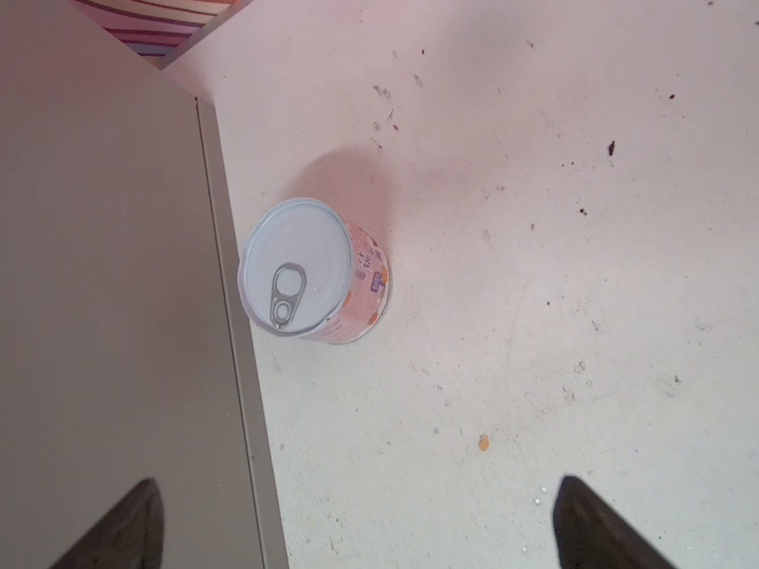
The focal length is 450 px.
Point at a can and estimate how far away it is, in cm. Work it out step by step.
Pixel: (312, 264)
Edge pixels: (240, 260), (389, 280)
Span in pixels = √((389 − 240)² + (280 − 260)²) = 150 px
True span ≈ 9.0 cm
Depth = focal length × true span / span in pixels = 450 × 9.0 / 150 = 27.0 cm
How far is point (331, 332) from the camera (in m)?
0.253
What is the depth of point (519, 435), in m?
0.239
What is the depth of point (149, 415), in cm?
23.6
